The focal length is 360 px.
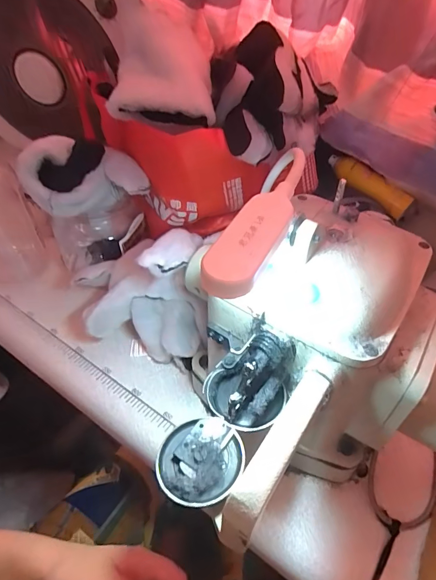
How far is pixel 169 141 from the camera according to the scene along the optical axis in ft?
1.346

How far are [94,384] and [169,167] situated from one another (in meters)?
0.279

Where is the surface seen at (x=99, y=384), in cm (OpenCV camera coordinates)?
(-13.8, 11.5, 45.4)

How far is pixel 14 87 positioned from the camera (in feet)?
2.270

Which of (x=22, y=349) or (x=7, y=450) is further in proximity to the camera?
(x=7, y=450)

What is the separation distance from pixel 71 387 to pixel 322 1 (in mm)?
663

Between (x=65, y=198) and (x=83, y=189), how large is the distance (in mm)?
23

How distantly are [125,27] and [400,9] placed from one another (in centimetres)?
37.2

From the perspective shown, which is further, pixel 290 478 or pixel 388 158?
pixel 388 158

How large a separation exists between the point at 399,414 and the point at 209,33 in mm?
633

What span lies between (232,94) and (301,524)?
1.557 ft

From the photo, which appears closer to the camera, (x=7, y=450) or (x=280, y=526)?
(x=280, y=526)

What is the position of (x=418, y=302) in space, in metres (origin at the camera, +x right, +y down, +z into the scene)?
(0.168, 0.011, 0.282)

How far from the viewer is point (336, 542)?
12.91 inches

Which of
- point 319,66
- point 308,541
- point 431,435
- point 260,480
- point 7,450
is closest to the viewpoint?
point 260,480

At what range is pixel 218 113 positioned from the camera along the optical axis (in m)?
0.446

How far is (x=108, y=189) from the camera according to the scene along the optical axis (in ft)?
1.574

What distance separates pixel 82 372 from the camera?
18.41 inches

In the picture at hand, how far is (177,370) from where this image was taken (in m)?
0.463

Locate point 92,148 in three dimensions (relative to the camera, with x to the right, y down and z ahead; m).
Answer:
(-0.145, -0.168, 0.459)

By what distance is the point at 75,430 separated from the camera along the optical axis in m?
1.210

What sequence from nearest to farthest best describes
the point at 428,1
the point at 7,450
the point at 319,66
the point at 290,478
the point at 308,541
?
1. the point at 308,541
2. the point at 290,478
3. the point at 428,1
4. the point at 319,66
5. the point at 7,450

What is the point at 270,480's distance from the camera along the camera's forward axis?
19.1cm
